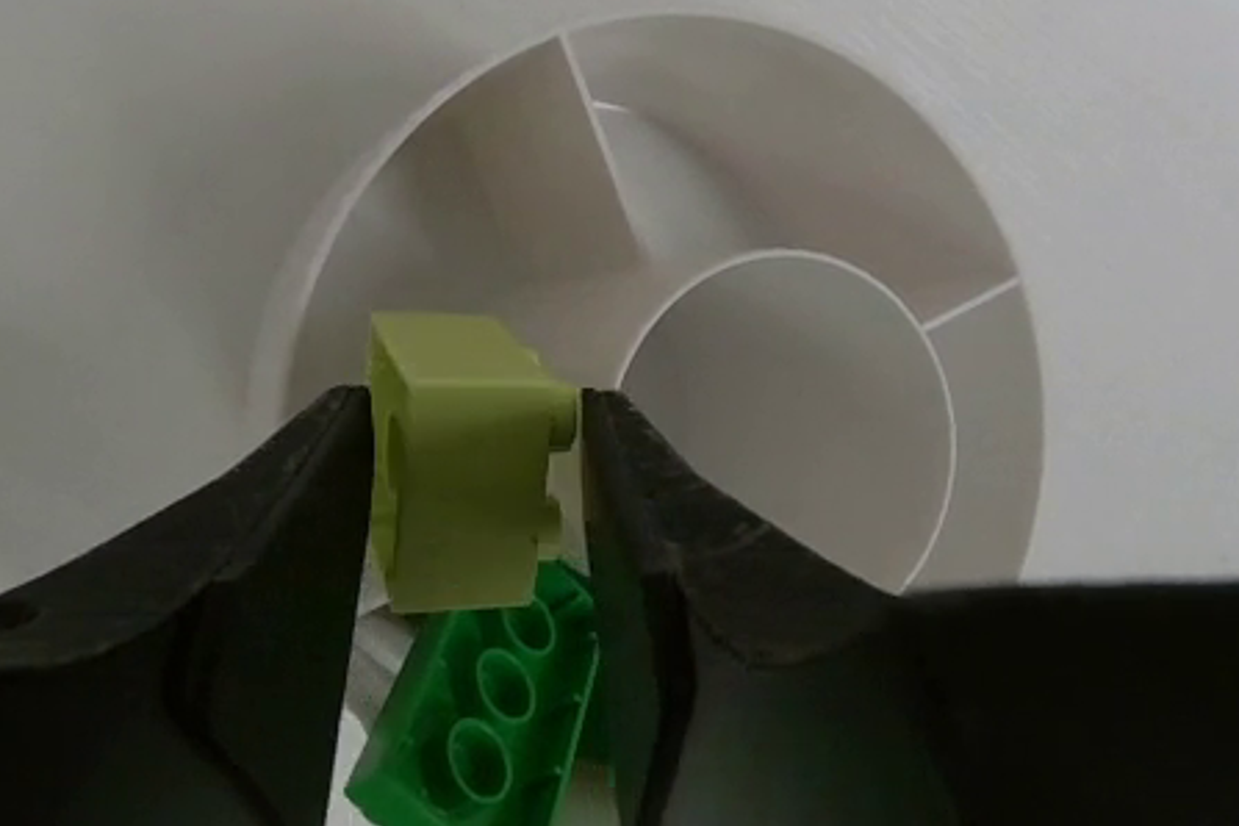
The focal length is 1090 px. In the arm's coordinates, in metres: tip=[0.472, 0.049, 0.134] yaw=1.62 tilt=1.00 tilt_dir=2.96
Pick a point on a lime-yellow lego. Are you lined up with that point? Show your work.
Lime-yellow lego: at (458, 458)
Where the gripper would land if it went straight down: (469, 411)
Gap right in the image ≈ -0.006 m
Gap up in the image ≈ -0.006 m
Image right, in the arm's axes = (cos(yaw), sin(yaw)) = (cos(1.62), sin(1.62)) = (-0.049, 0.999)
Image up, in the arm's axes = (-sin(yaw), cos(yaw)) = (-0.999, -0.049)
Move = gap right · image right + gap up · image up = -0.006 · (-0.049, 0.999) + (-0.006) · (-0.999, -0.049) = (0.006, -0.006) m
New position = tip + move = (0.472, 0.049) + (0.006, -0.006) = (0.478, 0.043) m
Length of the move = √(0.006² + (-0.006)²) = 0.008 m
Lined up (within 0.02 m)? 0.008 < 0.02, so yes
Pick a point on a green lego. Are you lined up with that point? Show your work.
Green lego: at (483, 735)
Where the gripper would land if it went straight down: (469, 411)
Gap right in the image ≈ 0.008 m
Gap up in the image ≈ -0.051 m
Image right, in the arm's axes = (cos(yaw), sin(yaw)) = (cos(1.62), sin(1.62)) = (-0.049, 0.999)
Image up, in the arm's axes = (-sin(yaw), cos(yaw)) = (-0.999, -0.049)
Move = gap right · image right + gap up · image up = 0.008 · (-0.049, 0.999) + (-0.051) · (-0.999, -0.049) = (0.051, 0.010) m
New position = tip + move = (0.472, 0.049) + (0.051, 0.010) = (0.523, 0.059) m
Length of the move = √(0.051² + 0.010²) = 0.052 m
Lined up (within 0.02 m)? 0.052 ≥ 0.02, so no
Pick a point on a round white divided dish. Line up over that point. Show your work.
Round white divided dish: at (921, 530)
Where the gripper would land if it went straight down: (469, 411)
Gap right in the image ≈ 0.077 m
Gap up in the image ≈ -0.021 m
Image right, in the arm's axes = (cos(yaw), sin(yaw)) = (cos(1.62), sin(1.62)) = (-0.049, 0.999)
Image up, in the arm's axes = (-sin(yaw), cos(yaw)) = (-0.999, -0.049)
Move = gap right · image right + gap up · image up = 0.077 · (-0.049, 0.999) + (-0.021) · (-0.999, -0.049) = (0.017, 0.078) m
New position = tip + move = (0.472, 0.049) + (0.017, 0.078) = (0.489, 0.127) m
Length of the move = √(0.017² + 0.078²) = 0.080 m
Lined up to begin with (within 0.02 m)? 0.080 ≥ 0.02, so no
